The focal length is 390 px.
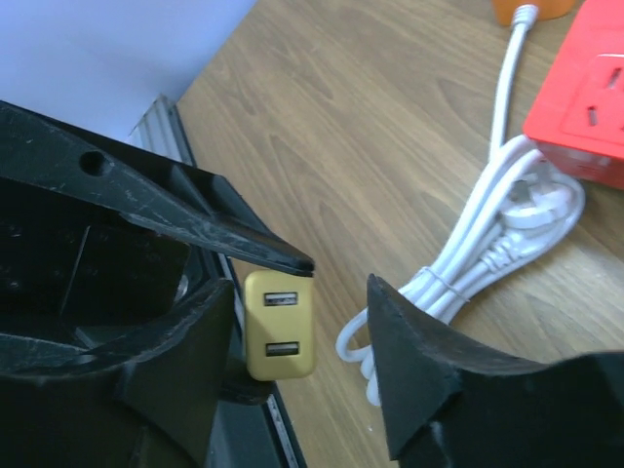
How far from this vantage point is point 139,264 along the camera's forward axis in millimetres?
177

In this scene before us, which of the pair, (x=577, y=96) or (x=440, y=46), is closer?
(x=577, y=96)

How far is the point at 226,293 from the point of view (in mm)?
137

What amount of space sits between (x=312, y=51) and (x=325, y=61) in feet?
0.103

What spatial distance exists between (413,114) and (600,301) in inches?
7.17

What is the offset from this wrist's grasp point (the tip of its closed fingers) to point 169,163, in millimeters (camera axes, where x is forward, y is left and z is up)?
(18, 58, 51)

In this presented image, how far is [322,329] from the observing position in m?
0.292

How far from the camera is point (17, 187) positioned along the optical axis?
0.447ft

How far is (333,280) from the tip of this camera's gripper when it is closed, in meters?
0.153

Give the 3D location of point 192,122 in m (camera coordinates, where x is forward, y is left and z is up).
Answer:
(0.539, 0.170, 0.160)

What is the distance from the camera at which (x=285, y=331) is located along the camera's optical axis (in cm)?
14.0

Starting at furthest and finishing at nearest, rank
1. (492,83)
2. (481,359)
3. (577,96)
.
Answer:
(492,83), (577,96), (481,359)

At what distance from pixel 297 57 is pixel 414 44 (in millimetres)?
151

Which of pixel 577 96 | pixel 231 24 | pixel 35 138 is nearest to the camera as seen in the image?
pixel 35 138

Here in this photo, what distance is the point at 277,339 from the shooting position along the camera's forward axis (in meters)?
0.139

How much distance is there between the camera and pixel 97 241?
16.1 centimetres

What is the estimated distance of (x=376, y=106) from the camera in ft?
1.081

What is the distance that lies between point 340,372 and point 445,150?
0.572 feet

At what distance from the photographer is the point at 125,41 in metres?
0.563

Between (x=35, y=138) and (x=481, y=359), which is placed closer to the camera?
(x=481, y=359)

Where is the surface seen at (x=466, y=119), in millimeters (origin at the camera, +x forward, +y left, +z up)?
(272, -108, 83)

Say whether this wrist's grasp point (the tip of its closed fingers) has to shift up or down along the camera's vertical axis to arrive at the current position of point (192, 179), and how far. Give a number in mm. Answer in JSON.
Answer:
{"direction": "up", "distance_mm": 44}

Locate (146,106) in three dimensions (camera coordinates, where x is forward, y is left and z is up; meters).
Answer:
(0.644, 0.281, 0.218)

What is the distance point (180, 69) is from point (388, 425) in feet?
2.132

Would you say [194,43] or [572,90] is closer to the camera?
[572,90]

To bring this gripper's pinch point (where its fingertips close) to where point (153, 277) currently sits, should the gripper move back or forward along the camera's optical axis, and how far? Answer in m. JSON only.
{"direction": "forward", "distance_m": 0.034}

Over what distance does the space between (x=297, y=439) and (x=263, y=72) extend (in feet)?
1.292
